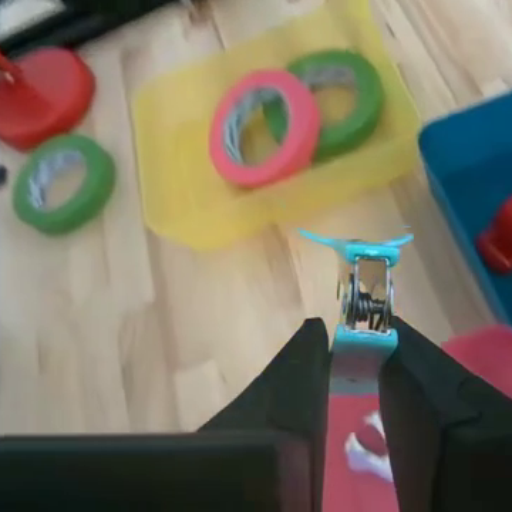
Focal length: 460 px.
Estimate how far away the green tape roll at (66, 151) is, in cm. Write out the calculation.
Physical size ≈ 11.8 cm
Opposite edges: (34, 227), (95, 141)
Size in the image = √((95 − 34)² + (227 − 141)²) = 105 px
Distance = focal length × physical size / size in the image = 460 × 11.8 / 105 = 51.7 cm
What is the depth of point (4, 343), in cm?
48.3
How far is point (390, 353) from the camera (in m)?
0.087
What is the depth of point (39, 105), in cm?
57.4
